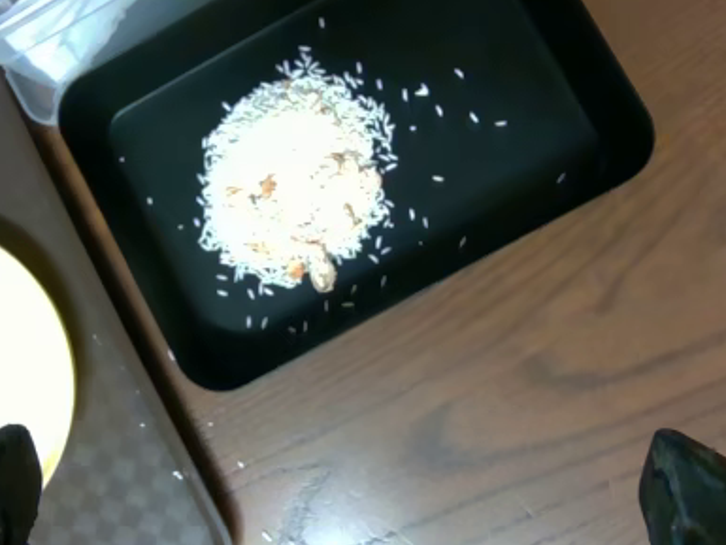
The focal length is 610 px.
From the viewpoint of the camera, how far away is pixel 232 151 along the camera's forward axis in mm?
350

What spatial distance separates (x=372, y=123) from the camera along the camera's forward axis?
0.35 m

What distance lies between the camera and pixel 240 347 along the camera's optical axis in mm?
350

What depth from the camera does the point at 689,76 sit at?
34.8 cm

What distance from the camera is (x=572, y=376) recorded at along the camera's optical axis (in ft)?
1.14

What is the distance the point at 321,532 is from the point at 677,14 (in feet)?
1.17

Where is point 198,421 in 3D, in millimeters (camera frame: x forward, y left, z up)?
(350, 95, -86)

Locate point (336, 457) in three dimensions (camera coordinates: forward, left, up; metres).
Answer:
(0.348, 0.015, -0.104)

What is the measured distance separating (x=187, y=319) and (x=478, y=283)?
6.53 inches

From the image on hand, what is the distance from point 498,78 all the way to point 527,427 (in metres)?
0.20

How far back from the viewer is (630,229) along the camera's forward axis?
347 mm

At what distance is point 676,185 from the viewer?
0.35m

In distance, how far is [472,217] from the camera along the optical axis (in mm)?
347

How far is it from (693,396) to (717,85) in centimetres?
17.4

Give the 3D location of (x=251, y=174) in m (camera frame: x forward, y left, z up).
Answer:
(0.349, 0.064, 0.057)

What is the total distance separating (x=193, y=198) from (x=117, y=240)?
0.161ft

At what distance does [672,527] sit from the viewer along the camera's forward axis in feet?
0.29

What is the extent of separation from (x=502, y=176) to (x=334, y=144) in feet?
0.32
